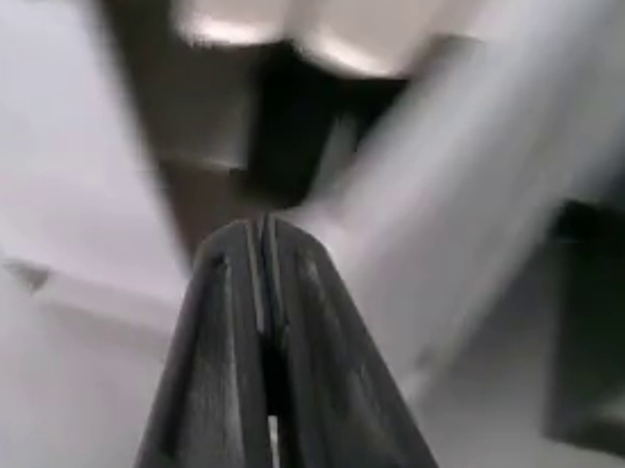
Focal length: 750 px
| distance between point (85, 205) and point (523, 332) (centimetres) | 64 |
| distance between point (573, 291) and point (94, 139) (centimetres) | 68 |
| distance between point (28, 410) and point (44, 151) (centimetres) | 54 |
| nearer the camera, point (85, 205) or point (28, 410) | point (85, 205) |
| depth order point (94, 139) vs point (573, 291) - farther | point (573, 291) |
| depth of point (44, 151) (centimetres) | 62 |
